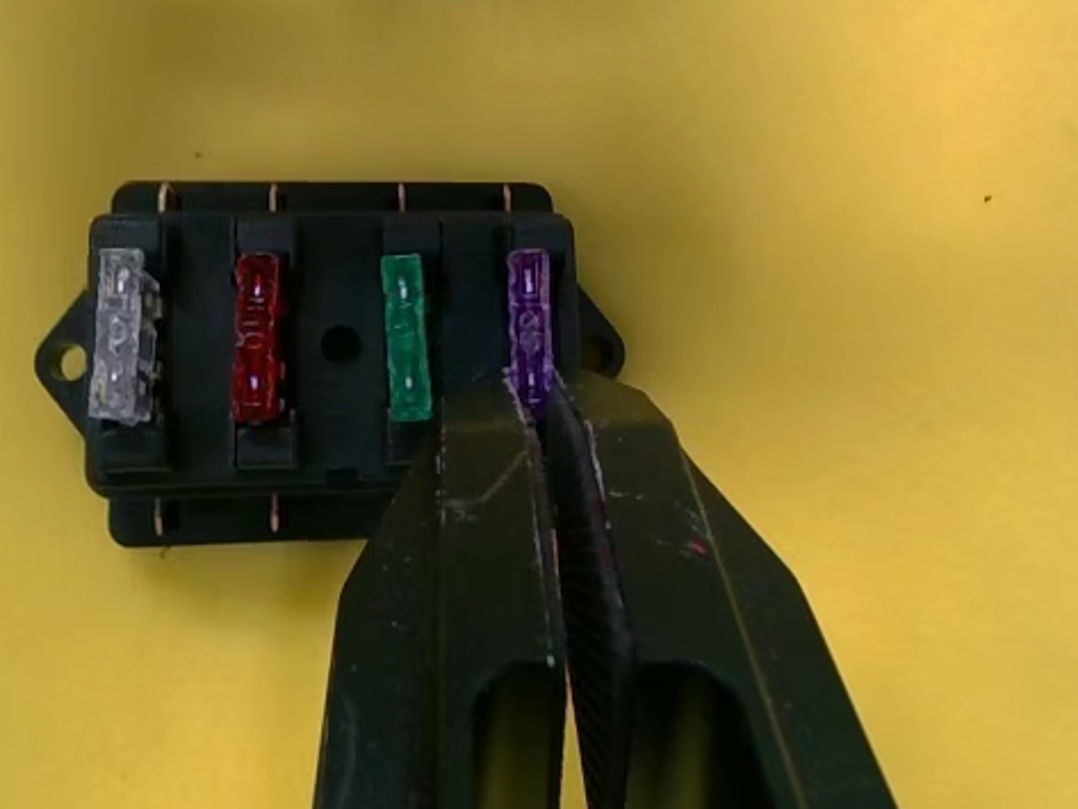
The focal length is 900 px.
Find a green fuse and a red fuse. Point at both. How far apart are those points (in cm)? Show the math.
Green fuse: at (411, 390), depth: about 10.9 cm
Red fuse: at (258, 368), depth: about 10.8 cm
Offset in the image plane: about 1.9 cm
Depth offset = 10.9 - 10.8 = 0.1 cm
Total distance = sqrt(offset in the image plane^2 + depth offset^2) = sqrt(1.9^2 + 0.1^2) = 1.9 cm
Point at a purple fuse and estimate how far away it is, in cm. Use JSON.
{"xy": [532, 352], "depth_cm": 10.4}
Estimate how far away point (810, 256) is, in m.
0.132
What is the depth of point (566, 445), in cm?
8.2
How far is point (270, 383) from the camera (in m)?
0.107
